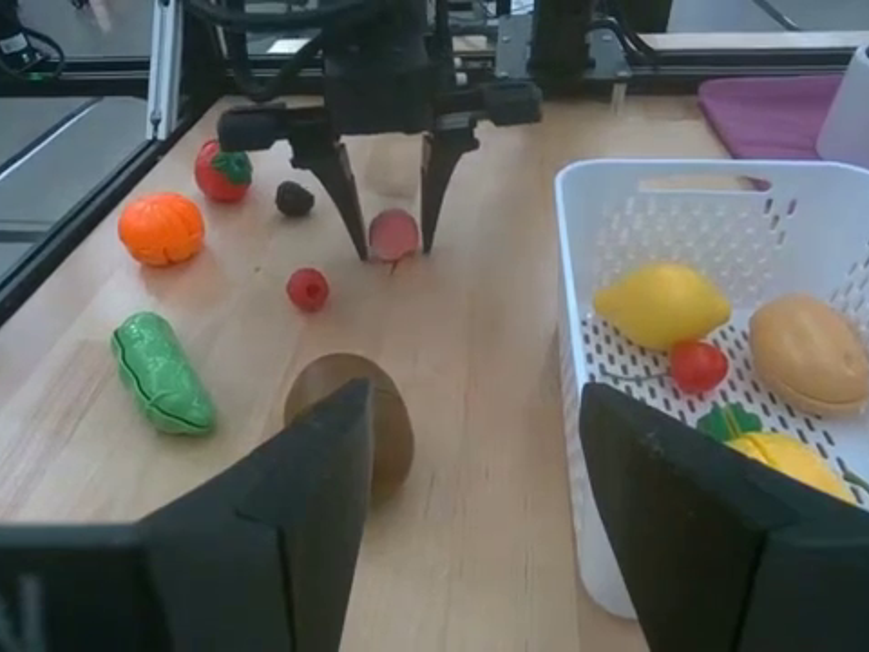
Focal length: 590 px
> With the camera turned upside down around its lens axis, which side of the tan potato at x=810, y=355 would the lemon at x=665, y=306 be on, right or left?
right
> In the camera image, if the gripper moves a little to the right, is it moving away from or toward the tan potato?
toward
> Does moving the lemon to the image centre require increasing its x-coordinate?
no
